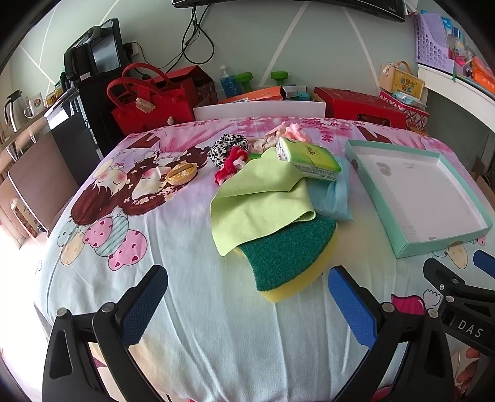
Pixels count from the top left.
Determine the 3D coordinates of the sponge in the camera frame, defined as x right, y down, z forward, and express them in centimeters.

[3.0, 3.2, 13.1]

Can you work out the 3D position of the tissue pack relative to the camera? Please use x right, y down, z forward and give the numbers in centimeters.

[6.4, -5.5, 17.9]

